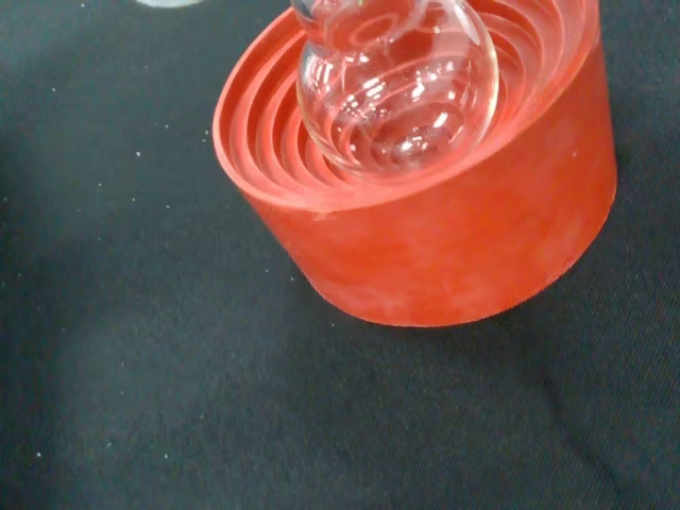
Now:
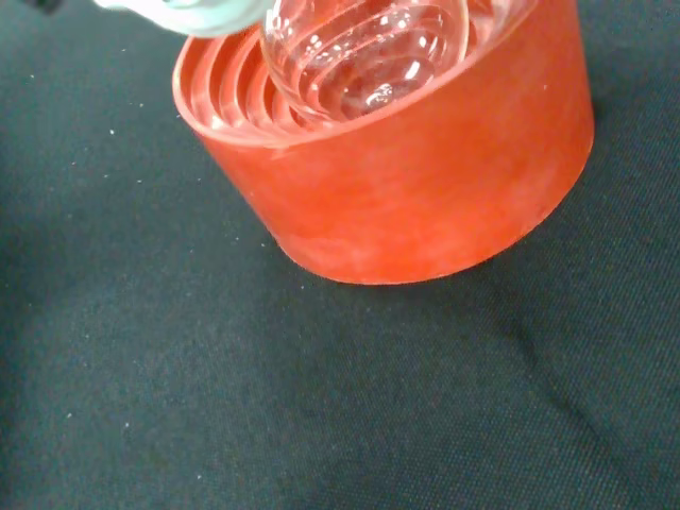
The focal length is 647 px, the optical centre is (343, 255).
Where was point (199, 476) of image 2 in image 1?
[237, 509]
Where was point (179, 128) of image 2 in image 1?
[207, 152]
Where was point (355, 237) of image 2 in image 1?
[388, 287]
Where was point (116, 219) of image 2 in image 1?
[146, 244]
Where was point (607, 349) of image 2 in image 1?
[629, 402]
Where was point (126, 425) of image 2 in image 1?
[166, 456]
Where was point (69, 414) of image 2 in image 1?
[109, 443]
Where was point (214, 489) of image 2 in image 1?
out of view
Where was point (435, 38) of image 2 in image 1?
[464, 89]
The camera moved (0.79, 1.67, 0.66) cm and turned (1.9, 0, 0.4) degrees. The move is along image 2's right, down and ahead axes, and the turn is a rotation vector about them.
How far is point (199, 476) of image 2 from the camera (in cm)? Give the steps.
In image 1: (237, 509)
Lens distortion: small
Corrected for the turn = (237, 509) rotated by (-1.9, 0, -0.4) degrees = (237, 535)
Disparity in y = 535 - 476 = 59 px
Pixels from centre = 535 - 255 = 280 px
Depth = (focal length × move down - pixels from centre × move ahead) / disparity = (647 × 1.67 - 280 × 0.66) / 59 = (1080.49 - 184.8) / 59 = 895.69 / 59 = 15.2 cm
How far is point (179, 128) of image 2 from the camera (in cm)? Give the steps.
In image 1: (207, 152)
Lens distortion: small
Corrected for the turn = (207, 152) rotated by (-1.9, 0, -0.4) degrees = (207, 175)
Disparity in y = 175 - 128 = 47 px
Pixels from centre = 175 - 255 = -80 px
Depth = (focal length × move down - pixels from centre × move ahead) / disparity = (647 × 1.67 - (-80) × 0.66) / 47 = (1080.49 - (-52.8)) / 47 = 1133.29 / 47 = 24.1 cm
